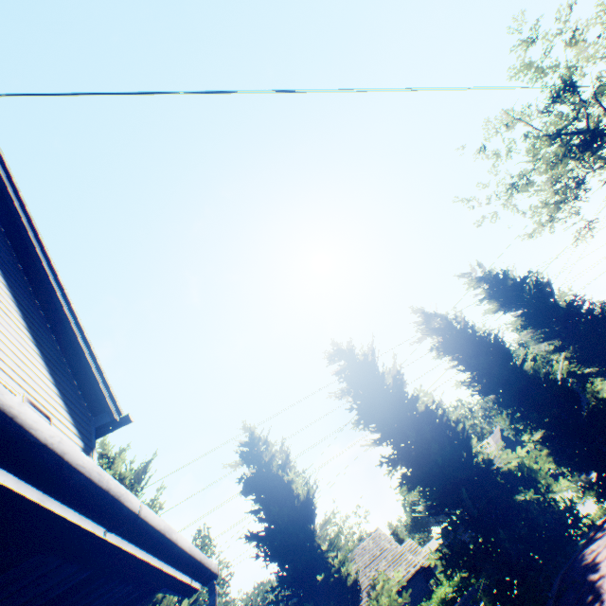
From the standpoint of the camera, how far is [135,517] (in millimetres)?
2426

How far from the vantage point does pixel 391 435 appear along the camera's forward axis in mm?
12188

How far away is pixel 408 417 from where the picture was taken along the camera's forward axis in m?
12.4

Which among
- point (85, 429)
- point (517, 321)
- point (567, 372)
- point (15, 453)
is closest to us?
point (15, 453)

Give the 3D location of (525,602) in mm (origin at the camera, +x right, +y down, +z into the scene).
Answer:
(5238, 7039, 7117)

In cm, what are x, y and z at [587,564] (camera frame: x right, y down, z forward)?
(560, 515, 596)

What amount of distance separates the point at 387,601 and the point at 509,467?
5390mm

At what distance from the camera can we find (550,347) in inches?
1484

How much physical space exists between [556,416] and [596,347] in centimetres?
553

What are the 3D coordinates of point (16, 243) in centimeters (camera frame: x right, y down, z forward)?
(-564, -117, 597)

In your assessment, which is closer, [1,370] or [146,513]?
[146,513]

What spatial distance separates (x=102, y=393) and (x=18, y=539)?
4416mm

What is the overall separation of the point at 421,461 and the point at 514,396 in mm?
5372

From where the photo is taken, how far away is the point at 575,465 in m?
10.8

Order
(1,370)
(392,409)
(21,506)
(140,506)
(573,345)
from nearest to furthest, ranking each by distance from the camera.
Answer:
(21,506)
(140,506)
(1,370)
(392,409)
(573,345)

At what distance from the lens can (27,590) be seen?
2.59 m

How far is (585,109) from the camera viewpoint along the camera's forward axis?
23703 millimetres

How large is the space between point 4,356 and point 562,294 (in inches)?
895

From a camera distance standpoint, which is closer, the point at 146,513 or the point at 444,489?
the point at 146,513

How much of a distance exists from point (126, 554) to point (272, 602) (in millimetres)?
7972

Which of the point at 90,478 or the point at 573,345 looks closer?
the point at 90,478

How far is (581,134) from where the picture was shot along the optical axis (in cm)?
2433

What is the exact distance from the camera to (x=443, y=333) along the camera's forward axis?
15836 mm
